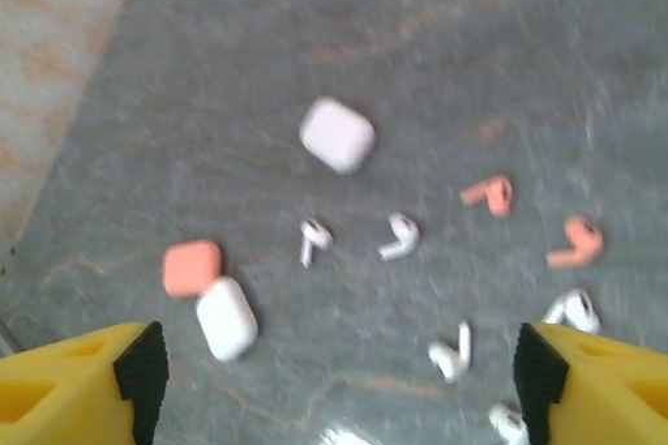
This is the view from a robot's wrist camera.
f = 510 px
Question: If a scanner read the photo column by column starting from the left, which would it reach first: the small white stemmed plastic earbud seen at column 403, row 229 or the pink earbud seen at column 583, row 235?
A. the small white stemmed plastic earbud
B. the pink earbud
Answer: A

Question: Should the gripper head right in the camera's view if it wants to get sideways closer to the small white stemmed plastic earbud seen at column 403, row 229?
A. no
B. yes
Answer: B

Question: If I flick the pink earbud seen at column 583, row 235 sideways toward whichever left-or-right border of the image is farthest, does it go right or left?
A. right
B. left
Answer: B

